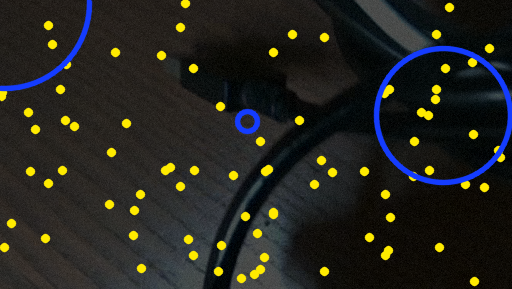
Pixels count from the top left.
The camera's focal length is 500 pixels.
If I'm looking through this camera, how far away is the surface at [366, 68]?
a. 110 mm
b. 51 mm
a
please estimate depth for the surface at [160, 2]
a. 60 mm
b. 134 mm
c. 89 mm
b
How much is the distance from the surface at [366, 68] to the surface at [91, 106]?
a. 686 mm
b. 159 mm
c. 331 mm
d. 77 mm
d
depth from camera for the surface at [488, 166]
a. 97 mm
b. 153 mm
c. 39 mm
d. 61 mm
a
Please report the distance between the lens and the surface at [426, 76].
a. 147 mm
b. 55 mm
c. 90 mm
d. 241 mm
c
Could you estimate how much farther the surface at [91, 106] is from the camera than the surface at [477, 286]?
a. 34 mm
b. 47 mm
a
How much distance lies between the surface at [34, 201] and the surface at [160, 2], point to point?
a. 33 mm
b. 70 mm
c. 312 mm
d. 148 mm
b
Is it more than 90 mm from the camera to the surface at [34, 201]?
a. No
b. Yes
b
